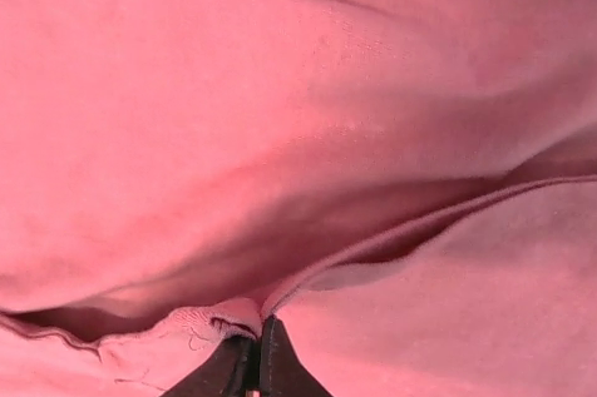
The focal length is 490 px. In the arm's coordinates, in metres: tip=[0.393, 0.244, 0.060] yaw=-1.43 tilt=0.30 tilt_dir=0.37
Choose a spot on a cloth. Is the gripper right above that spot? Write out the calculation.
Cloth: pixel (118, 160)
Spot straight below the gripper: (271, 261)
Error right in the picture ≈ -0.052 m
Error up in the picture ≈ 0.037 m
Picture right, in the arm's axes = (cos(yaw), sin(yaw)) = (cos(-1.43), sin(-1.43)) = (0.140, -0.990)
Picture up, in the arm's axes = (-sin(yaw), cos(yaw)) = (0.990, 0.140)
Move = error right × picture right + error up × picture up = -0.052 × (0.140, -0.990) + 0.037 × (0.990, 0.140) = (0.029, 0.057) m
New position = tip + move = (0.393, 0.244) + (0.029, 0.057) = (0.422, 0.301) m
Length of the move = √(0.029² + 0.057²) = 0.064 m
Lined up (within 0.02 m)? 0.064 ≥ 0.02, so no
